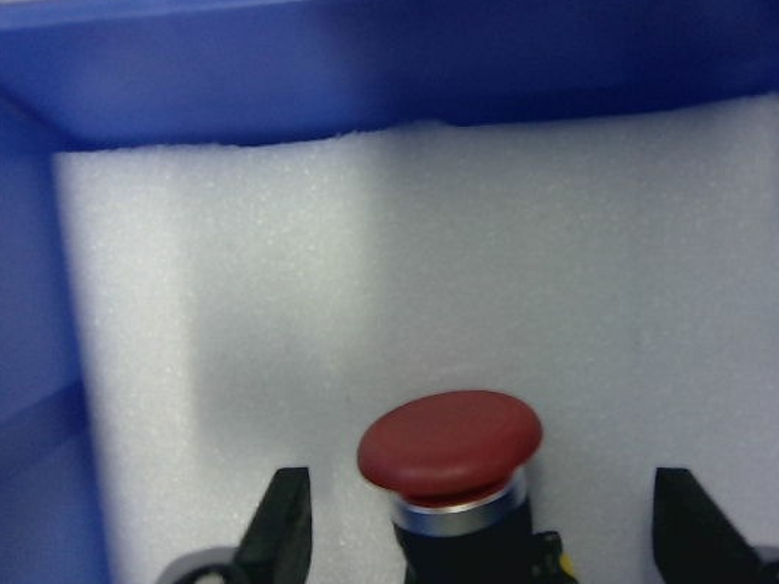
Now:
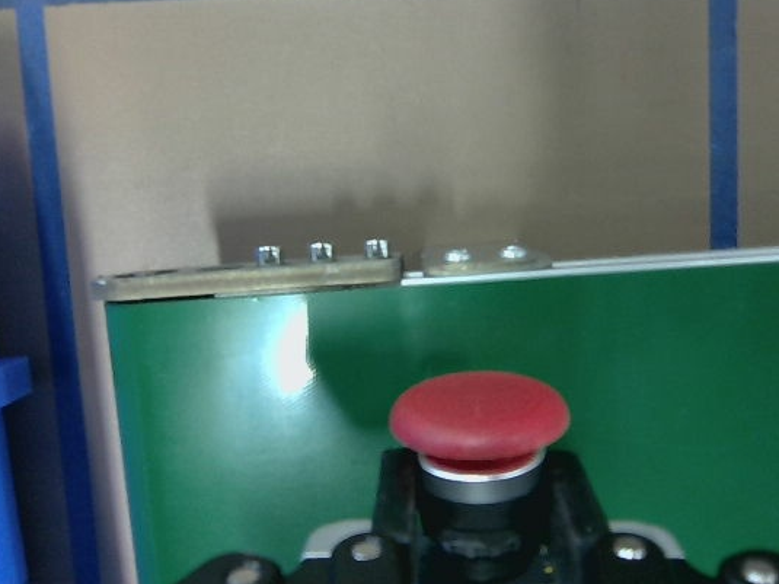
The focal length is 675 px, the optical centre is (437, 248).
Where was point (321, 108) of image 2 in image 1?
out of view
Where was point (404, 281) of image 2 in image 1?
out of view
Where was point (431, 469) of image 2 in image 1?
moved
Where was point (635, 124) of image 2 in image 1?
out of view
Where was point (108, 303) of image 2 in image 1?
out of view
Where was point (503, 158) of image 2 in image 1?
out of view
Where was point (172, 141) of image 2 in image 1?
out of view
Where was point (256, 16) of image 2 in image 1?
out of view
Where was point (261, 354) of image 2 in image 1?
out of view
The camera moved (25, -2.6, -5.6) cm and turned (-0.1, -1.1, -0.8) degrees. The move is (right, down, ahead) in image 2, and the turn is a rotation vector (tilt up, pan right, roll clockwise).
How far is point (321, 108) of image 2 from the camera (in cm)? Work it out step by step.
Same point in image 1: out of view, so can't triangulate
Depth ≈ 23.6 cm
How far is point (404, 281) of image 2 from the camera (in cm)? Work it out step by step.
Same point in image 1: out of view, so can't triangulate
Depth ≈ 17.4 cm
